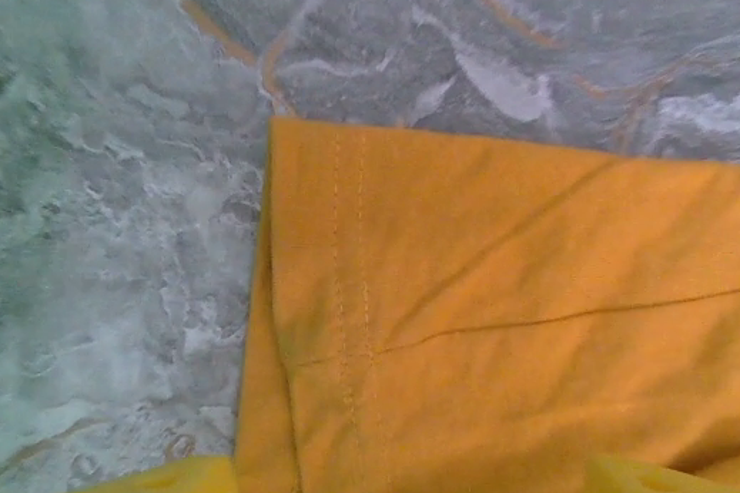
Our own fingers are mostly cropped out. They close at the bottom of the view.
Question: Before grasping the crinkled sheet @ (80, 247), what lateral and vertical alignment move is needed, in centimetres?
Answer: left 7.4; up 2.3

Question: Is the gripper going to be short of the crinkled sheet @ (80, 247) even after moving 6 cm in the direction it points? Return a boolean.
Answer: false

